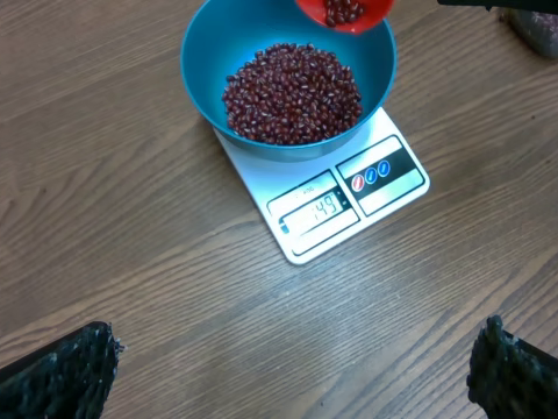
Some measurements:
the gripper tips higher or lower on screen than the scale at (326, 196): lower
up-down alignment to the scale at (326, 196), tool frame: down: 2.7 inches
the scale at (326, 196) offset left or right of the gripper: right: 0.9 inches
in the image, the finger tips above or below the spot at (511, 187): below
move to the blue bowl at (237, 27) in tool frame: left: 2.2 inches, then up: 2.8 inches, then forward: 12.2 inches
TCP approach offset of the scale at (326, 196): 9.6 inches
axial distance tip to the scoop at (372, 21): 7.7 inches
